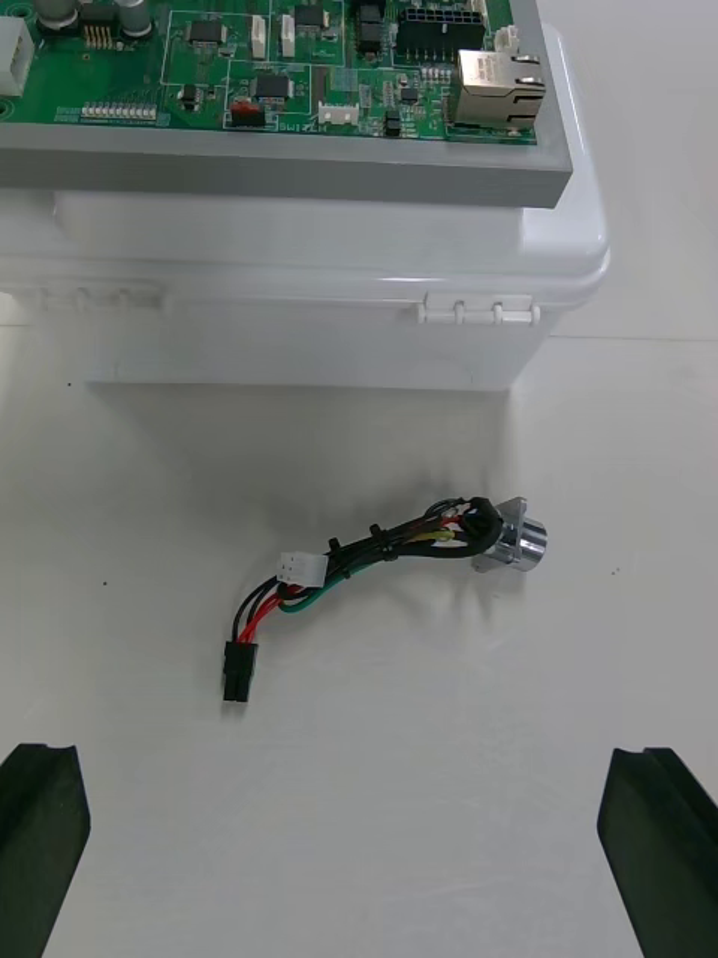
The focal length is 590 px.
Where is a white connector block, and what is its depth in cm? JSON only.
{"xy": [325, 114], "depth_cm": 17.9}
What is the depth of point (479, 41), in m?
0.19
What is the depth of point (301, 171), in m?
0.18
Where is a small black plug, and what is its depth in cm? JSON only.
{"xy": [238, 660], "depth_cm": 26.1}
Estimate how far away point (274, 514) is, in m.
0.30
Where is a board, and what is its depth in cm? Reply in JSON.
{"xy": [165, 78], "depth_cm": 18.1}
